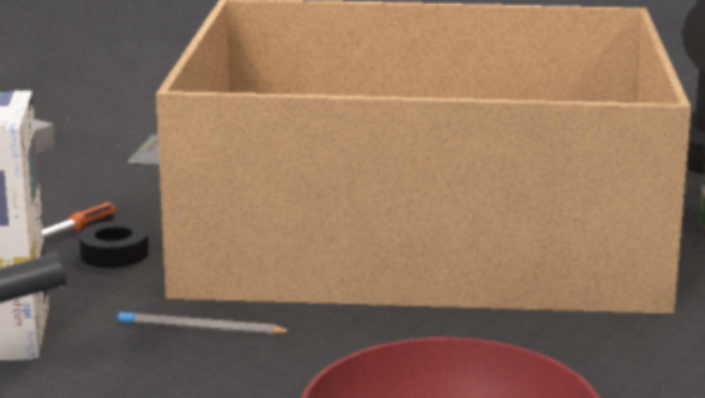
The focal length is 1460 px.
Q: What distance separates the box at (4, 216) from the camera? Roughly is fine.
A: about 1030 millimeters
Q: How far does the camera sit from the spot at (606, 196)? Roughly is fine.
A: about 1107 millimeters
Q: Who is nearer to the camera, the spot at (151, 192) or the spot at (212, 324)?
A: the spot at (212, 324)
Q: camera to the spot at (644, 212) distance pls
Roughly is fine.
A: about 1110 millimeters
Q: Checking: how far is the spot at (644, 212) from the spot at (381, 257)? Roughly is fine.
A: about 205 millimeters
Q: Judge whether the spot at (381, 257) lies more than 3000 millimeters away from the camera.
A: no
